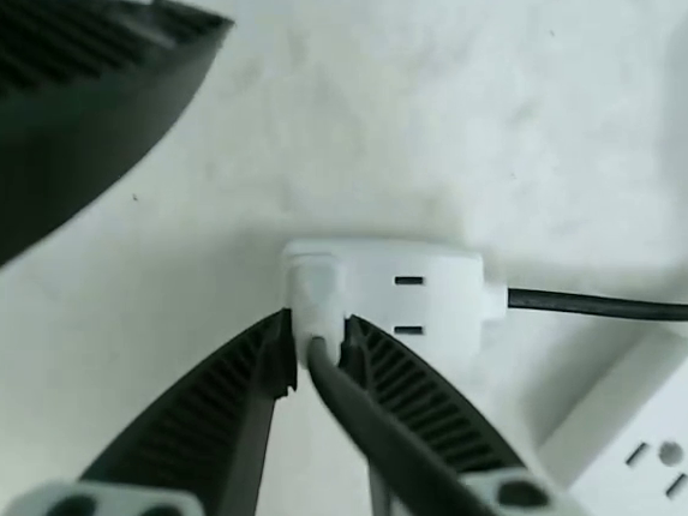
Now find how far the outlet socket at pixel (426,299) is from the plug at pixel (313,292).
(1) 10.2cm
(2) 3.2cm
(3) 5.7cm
(2)
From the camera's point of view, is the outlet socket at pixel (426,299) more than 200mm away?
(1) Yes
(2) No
(2)
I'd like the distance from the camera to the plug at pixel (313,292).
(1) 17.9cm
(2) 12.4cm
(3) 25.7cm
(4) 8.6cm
(2)
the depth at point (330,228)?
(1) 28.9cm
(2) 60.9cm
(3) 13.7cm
(3)
